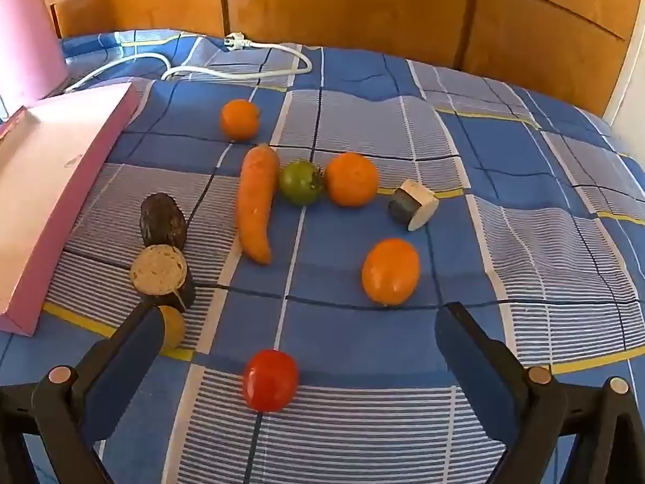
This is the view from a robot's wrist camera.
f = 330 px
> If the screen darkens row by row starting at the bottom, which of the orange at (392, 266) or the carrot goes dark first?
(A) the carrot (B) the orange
(B) the orange
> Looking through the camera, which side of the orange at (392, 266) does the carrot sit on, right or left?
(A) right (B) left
(B) left
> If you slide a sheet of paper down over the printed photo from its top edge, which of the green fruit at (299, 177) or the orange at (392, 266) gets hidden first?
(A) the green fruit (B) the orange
(A) the green fruit
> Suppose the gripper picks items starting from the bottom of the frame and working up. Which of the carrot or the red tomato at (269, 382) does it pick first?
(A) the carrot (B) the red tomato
(B) the red tomato
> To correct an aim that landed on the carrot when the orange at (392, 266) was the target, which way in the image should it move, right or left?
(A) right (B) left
(A) right
